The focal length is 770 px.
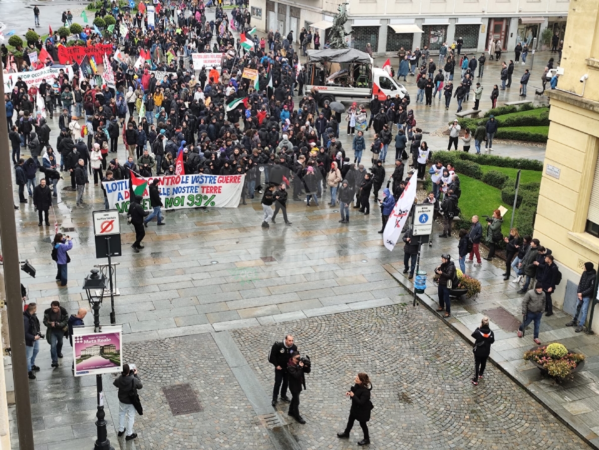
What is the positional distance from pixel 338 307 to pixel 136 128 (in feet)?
43.4

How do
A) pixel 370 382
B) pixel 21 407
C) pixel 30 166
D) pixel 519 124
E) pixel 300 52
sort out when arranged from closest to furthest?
pixel 21 407
pixel 370 382
pixel 30 166
pixel 519 124
pixel 300 52

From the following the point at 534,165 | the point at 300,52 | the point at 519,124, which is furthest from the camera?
the point at 300,52

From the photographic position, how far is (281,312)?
17750mm

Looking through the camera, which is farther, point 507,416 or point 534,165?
point 534,165

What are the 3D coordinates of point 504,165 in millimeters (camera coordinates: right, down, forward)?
(7511, -2187, 28312)

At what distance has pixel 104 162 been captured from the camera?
27.0m

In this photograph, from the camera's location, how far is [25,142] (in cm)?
2947

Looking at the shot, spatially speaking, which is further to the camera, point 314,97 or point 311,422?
point 314,97

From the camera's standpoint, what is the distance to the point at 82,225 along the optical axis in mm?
22547

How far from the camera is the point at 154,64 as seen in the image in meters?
44.9

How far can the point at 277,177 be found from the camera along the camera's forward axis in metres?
24.7

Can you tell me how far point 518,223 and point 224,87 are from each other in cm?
1940

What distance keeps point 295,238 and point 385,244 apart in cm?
355

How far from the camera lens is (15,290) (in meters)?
8.50

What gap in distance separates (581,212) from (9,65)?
30.5m

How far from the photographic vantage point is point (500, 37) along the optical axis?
56.2 metres

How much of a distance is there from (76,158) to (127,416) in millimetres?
13766

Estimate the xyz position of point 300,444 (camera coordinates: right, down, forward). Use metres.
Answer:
(0.01, 3.77, 13.30)

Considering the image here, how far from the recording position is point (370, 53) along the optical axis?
5041cm

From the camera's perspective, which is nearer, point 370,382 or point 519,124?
point 370,382

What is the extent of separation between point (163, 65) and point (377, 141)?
56.9 feet

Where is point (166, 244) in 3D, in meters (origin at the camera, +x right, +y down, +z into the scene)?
(-3.68, 0.55, 21.42)
